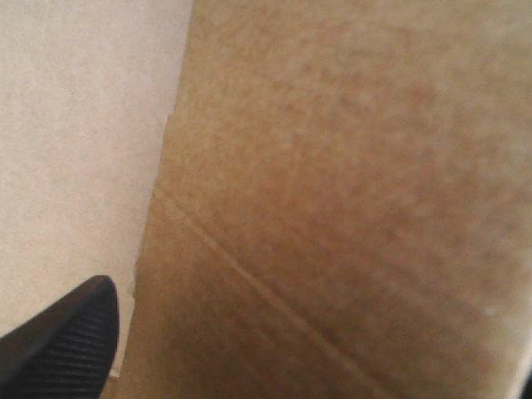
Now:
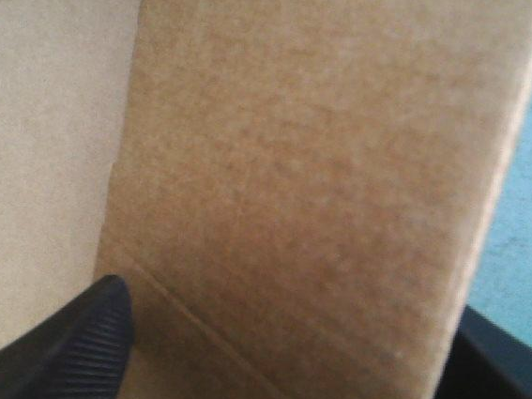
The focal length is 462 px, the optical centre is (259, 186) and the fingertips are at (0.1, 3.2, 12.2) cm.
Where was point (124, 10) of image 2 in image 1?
out of view
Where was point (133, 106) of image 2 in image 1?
[191, 53]
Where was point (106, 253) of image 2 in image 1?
[158, 209]
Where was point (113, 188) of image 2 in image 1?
[167, 140]
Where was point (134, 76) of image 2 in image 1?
[194, 21]
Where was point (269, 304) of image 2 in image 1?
[329, 257]
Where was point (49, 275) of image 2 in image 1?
[86, 234]
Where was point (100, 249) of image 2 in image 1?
[152, 205]
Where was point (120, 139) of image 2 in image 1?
[176, 89]
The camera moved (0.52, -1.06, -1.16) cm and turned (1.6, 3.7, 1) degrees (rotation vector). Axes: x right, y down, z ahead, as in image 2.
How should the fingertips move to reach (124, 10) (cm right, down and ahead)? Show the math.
Same point in image 1: out of view, so can't triangulate
Depth ≈ 17.5 cm
Right of the camera = (x - centre x) · depth / focal length = (124 - 259) · 17.5 / 462 = -5.1 cm
Down from the camera = (y - centre y) · depth / focal length = (10 - 186) · 17.5 / 462 = -6.7 cm
Offset = (right, down, depth) - fingertips = (-5.1, -6.7, 17.5) - (0.1, 3.2, 12.2) = (-5.2, -9.9, 5.3) cm
Between the fingers? no
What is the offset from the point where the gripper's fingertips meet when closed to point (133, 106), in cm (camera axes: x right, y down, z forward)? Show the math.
Same point in image 1: (191, 53)
Lens distortion: small
With the camera's turn undone = (191, 53) rotated by (-1.6, -3.7, -1) degrees = (159, 67)
Parallax in y = 67 - 106 = -39 px
Pixels from centre = 67 - 186 = -119 px
Depth = (focal length · move down - pixels from centre · move ahead) / parallax = (462 · (-1.06) - (-119) · (-1.16)) / (-39) = (-489.72 - 138.04) / (-39) = -627.76 / (-39) = 16.1 cm
Right of the camera = (x - centre x) · depth / focal length = (133 - 259) · 16.1 / 462 = -4.4 cm
Down from the camera = (y - centre y) · depth / focal length = (106 - 186) · 16.1 / 462 = -2.8 cm
Offset = (right, down, depth) - fingertips = (-4.4, -2.8, 16.1) - (0.1, 3.2, 12.2) = (-4.5, -6.0, 3.9) cm
Between the fingers? no
